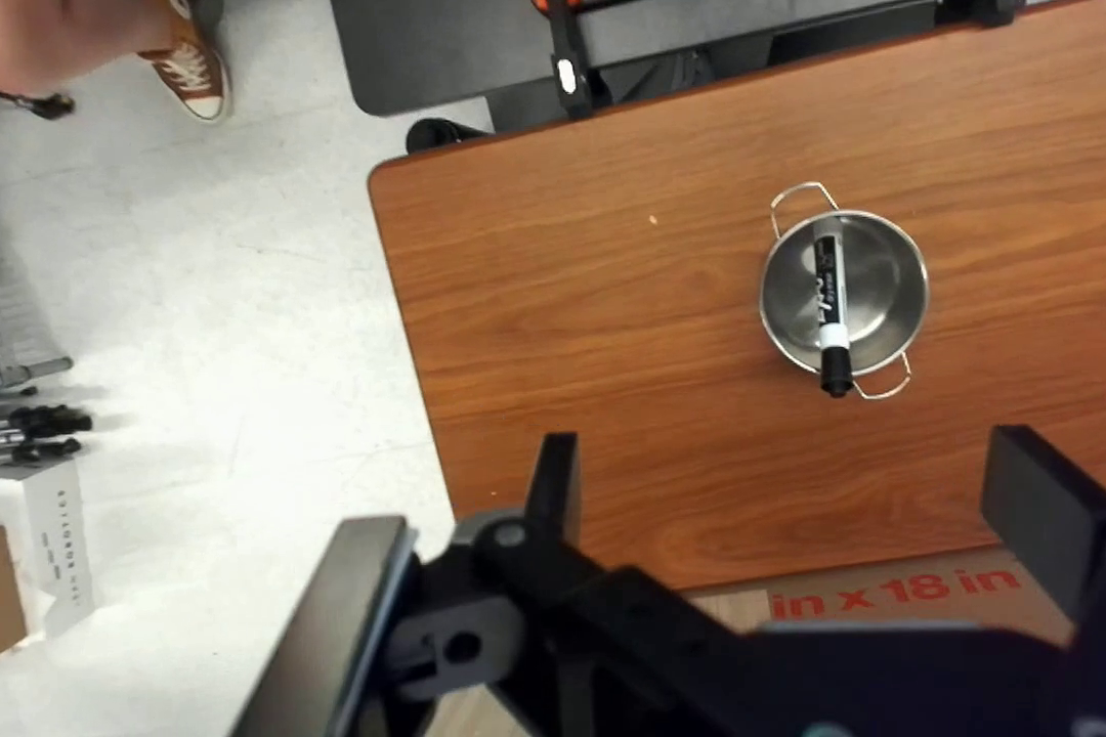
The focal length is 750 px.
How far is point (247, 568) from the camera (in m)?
1.469
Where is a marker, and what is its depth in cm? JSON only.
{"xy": [831, 267], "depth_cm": 46.0}
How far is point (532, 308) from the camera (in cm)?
51.8
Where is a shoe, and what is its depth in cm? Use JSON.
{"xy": [188, 68], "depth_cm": 121.2}
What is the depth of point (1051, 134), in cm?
46.1
